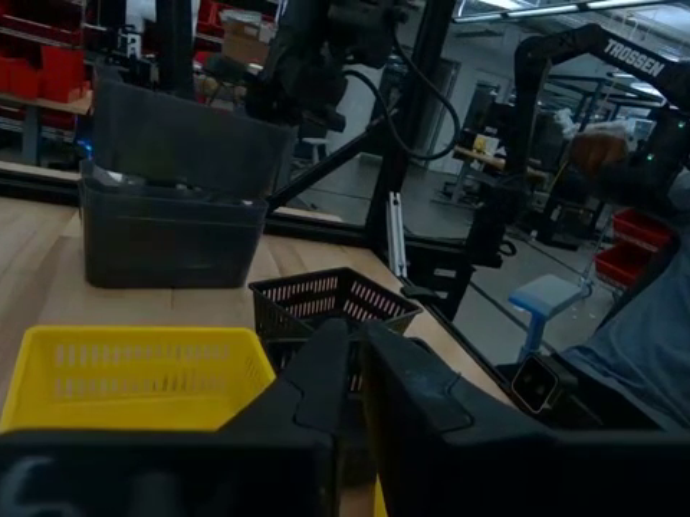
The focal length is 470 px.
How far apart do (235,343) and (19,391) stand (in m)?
0.15

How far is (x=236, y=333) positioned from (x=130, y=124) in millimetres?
229

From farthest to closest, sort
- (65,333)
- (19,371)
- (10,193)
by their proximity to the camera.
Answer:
(10,193), (65,333), (19,371)

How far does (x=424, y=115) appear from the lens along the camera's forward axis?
2.560ft

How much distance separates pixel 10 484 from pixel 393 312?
19.41 inches

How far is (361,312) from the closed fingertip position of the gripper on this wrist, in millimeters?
436

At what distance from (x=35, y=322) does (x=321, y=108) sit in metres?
0.37

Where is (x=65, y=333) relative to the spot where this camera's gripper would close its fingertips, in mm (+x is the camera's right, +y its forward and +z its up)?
(-190, 188, -30)

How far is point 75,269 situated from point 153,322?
0.443ft

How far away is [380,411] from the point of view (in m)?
0.09

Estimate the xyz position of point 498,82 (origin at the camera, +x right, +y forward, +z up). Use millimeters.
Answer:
(1308, 4077, 1512)

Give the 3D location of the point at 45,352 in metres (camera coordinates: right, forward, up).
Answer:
(-0.197, 0.291, -0.062)

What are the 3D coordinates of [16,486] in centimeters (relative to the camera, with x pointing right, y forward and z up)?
(-2.5, 3.3, -1.7)

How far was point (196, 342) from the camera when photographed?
0.34 meters

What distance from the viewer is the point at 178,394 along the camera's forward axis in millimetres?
346

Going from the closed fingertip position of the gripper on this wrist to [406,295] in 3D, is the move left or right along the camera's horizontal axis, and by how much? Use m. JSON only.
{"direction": "right", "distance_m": 0.083}

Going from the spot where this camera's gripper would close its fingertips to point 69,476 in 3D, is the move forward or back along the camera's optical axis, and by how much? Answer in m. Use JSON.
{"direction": "back", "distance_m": 0.077}

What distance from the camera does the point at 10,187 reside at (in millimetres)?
640

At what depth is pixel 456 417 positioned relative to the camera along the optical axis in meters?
0.06

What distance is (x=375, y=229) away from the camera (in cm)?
82.2

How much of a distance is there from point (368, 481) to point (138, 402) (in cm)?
17.6

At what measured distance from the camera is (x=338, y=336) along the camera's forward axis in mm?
93

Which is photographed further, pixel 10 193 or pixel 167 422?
pixel 10 193

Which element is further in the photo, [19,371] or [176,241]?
[176,241]

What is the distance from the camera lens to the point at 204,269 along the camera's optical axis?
0.52 meters

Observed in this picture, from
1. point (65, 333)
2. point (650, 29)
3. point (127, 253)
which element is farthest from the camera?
point (650, 29)

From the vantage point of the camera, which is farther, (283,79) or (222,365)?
(283,79)
